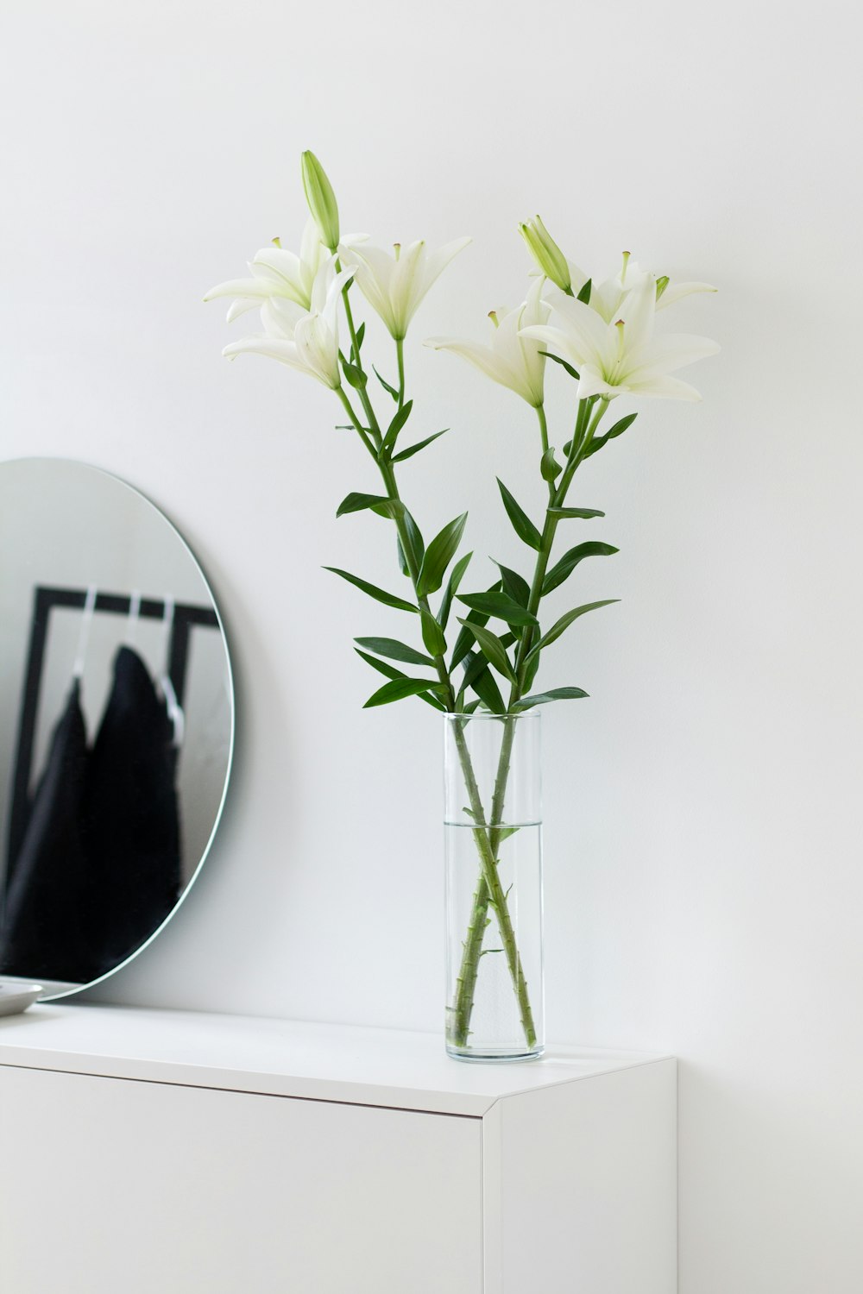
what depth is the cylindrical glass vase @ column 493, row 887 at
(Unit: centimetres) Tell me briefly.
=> About 165 cm.
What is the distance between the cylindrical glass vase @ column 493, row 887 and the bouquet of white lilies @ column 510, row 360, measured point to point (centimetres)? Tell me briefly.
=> Roughly 46 cm in a straight line.
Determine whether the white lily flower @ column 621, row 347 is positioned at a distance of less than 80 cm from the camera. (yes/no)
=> no
